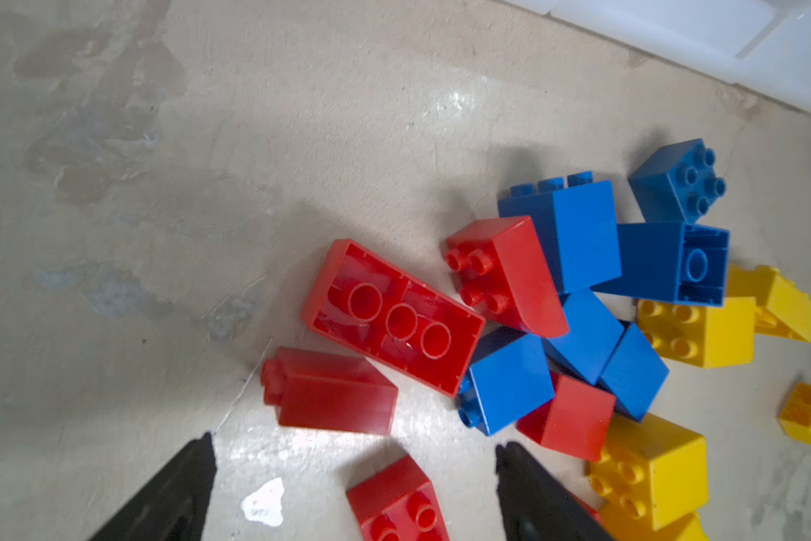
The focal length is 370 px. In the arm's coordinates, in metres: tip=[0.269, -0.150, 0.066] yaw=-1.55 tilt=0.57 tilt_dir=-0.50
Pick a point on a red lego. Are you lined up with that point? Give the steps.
Red lego: pixel (380, 312)
Spot straight below the gripper: (333, 429)
Error right in the image ≈ 0.021 m
Error up in the image ≈ 0.033 m
Image right, in the arm's axes = (cos(yaw), sin(yaw)) = (cos(-1.55), sin(-1.55)) = (0.021, -1.000)
Image up, in the arm's axes = (-sin(yaw), cos(yaw)) = (1.000, 0.021)
Move = error right · image right + error up · image up = 0.021 · (0.021, -1.000) + 0.033 · (1.000, 0.021) = (0.033, -0.020) m
Target = tip + move = (0.269, -0.150) + (0.033, -0.020) = (0.302, -0.170) m
Length of the move = √(0.033² + (-0.020)²) = 0.039 m
Lined up (within 0.02 m)? 0.039 ≥ 0.02, so no
